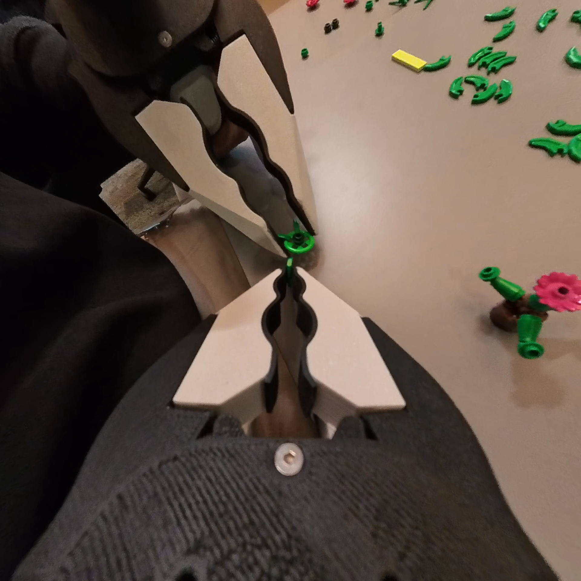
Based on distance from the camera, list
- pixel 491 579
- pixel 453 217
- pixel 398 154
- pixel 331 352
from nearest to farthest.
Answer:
1. pixel 491 579
2. pixel 331 352
3. pixel 453 217
4. pixel 398 154

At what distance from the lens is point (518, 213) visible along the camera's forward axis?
13.6cm

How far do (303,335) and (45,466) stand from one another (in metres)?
0.13

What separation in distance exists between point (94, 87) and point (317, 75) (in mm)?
196

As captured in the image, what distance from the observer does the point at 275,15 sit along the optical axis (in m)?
0.29

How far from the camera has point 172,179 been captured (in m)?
0.13

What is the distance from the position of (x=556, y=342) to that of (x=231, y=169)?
9.65 inches

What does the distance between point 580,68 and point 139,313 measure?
324mm

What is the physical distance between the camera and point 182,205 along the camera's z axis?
25.5 cm

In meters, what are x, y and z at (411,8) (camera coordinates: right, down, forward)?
(0.111, -0.258, 0.224)

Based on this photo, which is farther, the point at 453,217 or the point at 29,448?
the point at 453,217

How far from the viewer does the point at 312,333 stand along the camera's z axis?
0.324ft

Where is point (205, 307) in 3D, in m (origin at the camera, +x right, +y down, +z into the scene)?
(-0.065, 0.013, 0.186)

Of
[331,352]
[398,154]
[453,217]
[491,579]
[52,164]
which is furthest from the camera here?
[52,164]

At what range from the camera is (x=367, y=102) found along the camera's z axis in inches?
7.84

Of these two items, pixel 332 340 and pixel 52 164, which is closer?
pixel 332 340

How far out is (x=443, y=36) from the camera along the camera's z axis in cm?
20.0

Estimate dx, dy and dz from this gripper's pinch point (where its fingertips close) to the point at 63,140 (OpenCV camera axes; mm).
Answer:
(-233, -139, 98)

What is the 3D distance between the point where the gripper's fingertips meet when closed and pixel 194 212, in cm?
14.1

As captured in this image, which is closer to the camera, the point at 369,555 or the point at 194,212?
the point at 369,555

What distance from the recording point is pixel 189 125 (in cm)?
12.3

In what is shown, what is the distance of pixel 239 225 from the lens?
0.459 feet

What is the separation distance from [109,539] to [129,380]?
12.0 cm

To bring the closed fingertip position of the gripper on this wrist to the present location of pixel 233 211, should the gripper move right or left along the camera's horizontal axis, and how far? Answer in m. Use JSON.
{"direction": "left", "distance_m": 0.031}

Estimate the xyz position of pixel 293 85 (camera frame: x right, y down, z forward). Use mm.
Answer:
(3, -198, 235)

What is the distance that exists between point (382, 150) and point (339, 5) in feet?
0.71

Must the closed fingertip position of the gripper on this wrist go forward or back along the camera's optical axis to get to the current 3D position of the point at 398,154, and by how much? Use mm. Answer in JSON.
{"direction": "forward", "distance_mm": 21}
